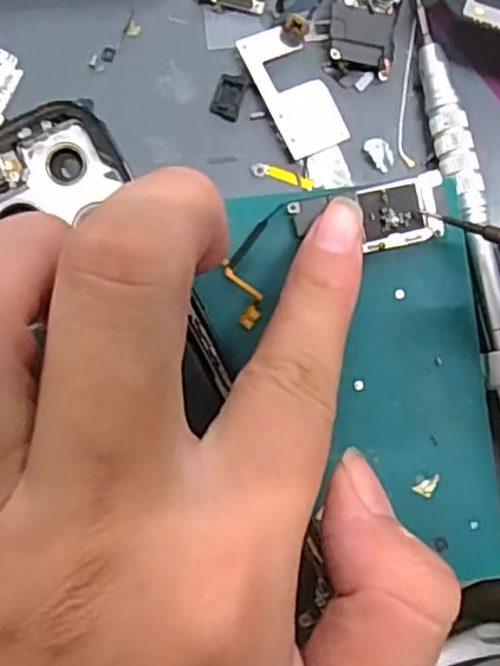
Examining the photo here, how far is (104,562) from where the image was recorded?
0.11 metres

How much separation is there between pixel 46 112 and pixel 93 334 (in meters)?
0.09

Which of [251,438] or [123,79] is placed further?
[123,79]

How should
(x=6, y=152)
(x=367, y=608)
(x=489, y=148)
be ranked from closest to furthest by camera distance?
(x=367, y=608) < (x=6, y=152) < (x=489, y=148)

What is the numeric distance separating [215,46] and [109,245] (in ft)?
0.40

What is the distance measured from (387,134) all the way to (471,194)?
0.03m

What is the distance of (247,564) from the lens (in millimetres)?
119

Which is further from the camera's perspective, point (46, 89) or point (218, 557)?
point (46, 89)

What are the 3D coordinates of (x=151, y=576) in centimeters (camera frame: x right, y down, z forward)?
(-1.5, 3.9, 11.4)

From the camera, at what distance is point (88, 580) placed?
113 millimetres

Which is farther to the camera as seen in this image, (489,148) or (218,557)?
(489,148)

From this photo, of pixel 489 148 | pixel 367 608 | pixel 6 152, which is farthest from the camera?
pixel 489 148

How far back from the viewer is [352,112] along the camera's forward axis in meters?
0.20

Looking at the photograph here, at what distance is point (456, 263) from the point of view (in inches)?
7.25

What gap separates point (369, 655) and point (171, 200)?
0.09 metres

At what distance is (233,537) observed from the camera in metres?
0.12

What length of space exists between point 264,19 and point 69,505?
0.15 metres

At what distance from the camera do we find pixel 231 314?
184 mm

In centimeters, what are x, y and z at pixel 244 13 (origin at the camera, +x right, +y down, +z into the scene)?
(-0.2, -9.6, 20.3)

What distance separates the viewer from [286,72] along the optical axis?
20.0cm

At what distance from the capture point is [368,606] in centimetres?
13.0

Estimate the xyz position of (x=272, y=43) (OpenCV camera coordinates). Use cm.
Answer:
(0.7, -8.6, 20.0)

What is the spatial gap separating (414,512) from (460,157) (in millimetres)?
99
